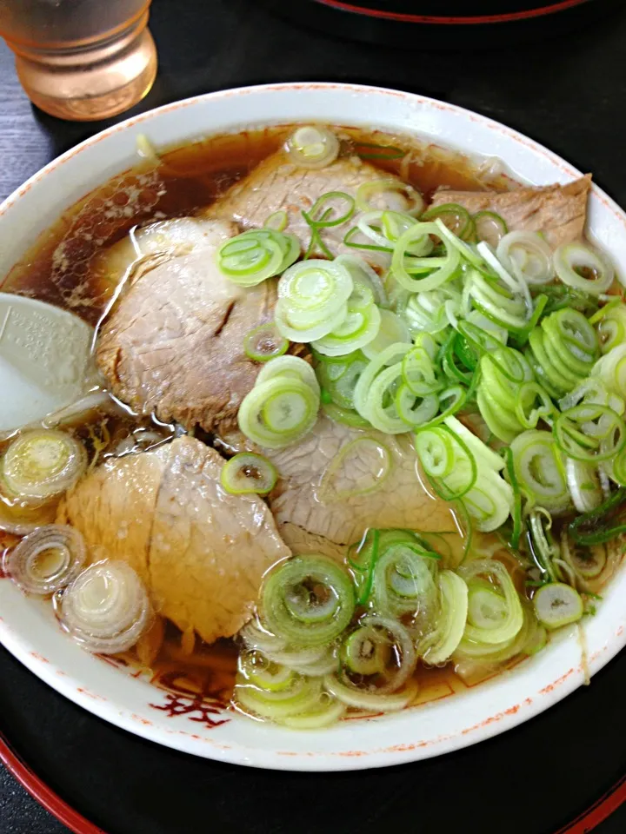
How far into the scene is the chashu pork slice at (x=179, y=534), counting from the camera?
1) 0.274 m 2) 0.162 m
1
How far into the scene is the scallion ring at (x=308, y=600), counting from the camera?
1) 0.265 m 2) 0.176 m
1
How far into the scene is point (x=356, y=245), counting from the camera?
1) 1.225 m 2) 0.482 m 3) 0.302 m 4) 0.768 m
3
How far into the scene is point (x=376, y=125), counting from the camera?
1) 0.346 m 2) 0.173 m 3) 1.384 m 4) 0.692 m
1
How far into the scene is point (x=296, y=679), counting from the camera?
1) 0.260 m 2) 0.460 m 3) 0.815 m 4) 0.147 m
1
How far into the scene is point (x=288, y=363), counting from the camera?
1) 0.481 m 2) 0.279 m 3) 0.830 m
2
